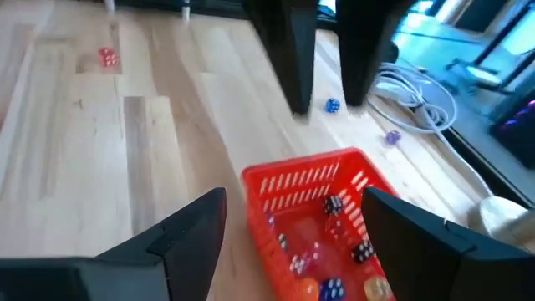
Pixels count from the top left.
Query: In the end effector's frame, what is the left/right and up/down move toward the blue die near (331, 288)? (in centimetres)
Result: 3.1 cm to the right / 10.3 cm down
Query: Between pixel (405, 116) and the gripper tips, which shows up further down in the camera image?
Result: the gripper tips
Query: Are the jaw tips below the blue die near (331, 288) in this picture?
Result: no
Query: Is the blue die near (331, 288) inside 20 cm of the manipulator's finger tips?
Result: yes
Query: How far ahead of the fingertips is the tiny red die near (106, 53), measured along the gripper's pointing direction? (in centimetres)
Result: around 24.0 cm
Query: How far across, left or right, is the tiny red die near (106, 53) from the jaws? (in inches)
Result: 8.2 in to the left
